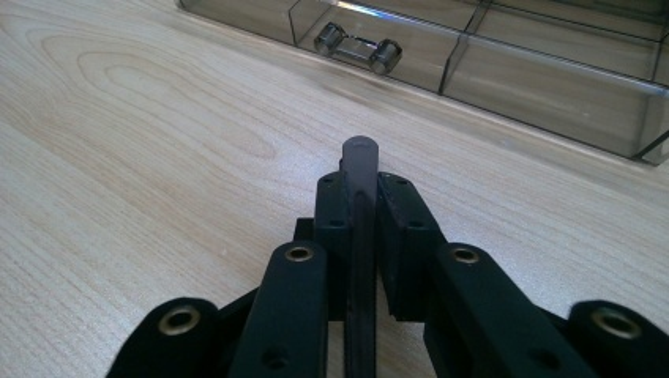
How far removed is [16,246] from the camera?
11.9 centimetres

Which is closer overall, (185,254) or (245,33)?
(185,254)

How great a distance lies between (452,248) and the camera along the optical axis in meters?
0.072

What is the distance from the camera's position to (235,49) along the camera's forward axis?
0.166 meters

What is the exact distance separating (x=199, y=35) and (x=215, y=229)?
0.111 meters

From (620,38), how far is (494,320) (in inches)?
6.56

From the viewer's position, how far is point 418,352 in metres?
0.095

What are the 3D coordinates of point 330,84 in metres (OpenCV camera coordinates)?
(-0.001, -0.046, 0.150)

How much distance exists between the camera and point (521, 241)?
10.9cm

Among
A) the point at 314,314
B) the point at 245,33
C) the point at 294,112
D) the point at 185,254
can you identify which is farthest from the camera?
the point at 245,33

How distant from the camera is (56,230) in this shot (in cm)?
12.1

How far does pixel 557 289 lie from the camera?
0.101m

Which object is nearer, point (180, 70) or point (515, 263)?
point (515, 263)

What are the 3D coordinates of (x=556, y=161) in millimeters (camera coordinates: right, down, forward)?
(80, -10, 123)

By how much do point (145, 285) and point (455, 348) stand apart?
0.094m

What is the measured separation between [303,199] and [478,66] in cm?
9.5

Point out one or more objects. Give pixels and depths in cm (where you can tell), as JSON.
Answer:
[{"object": "smoky clear plastic box", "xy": [505, 66]}, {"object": "thin dark disc", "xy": [358, 169], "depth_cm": 9.3}, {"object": "small metal handle", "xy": [358, 49], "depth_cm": 13.6}]

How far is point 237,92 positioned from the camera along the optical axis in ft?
0.495
